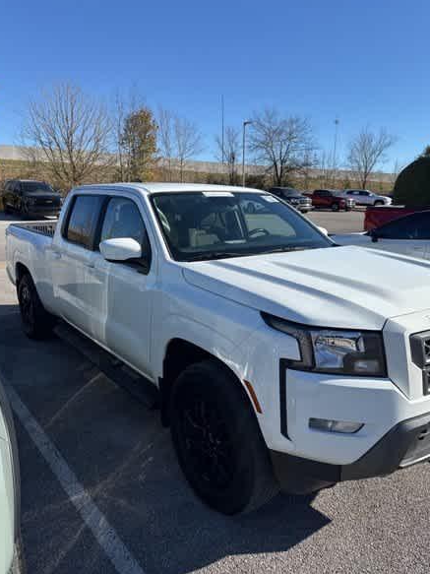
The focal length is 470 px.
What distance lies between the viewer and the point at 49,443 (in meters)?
3.39

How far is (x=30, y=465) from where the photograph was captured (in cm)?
312

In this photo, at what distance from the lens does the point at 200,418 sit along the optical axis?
2.66 m

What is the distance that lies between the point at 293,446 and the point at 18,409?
2.69 meters

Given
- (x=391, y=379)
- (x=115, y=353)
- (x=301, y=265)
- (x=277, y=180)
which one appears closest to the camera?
(x=391, y=379)

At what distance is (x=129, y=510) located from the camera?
8.88 ft

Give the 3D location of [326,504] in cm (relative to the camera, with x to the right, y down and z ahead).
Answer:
(65, 128, 278)

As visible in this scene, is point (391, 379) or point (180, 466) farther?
point (180, 466)

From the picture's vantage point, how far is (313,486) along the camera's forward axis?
2276 millimetres

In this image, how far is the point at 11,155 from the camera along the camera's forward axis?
59794mm

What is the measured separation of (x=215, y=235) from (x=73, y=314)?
69.2 inches

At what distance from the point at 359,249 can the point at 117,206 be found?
1.92 m

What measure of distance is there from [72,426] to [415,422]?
258cm

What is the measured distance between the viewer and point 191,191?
145 inches

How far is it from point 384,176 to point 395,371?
79096mm

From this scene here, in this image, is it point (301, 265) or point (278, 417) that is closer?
point (278, 417)

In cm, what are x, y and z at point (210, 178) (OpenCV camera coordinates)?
(-53, -1146, 4914)

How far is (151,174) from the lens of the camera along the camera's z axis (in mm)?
35867

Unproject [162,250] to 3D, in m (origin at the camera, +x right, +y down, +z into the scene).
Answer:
(-0.34, -0.24, 3.03)

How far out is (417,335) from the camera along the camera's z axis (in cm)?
209

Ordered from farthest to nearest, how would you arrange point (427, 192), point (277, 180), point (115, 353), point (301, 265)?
point (277, 180) → point (427, 192) → point (115, 353) → point (301, 265)

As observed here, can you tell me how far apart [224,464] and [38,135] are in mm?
29318

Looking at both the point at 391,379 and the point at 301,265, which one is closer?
the point at 391,379
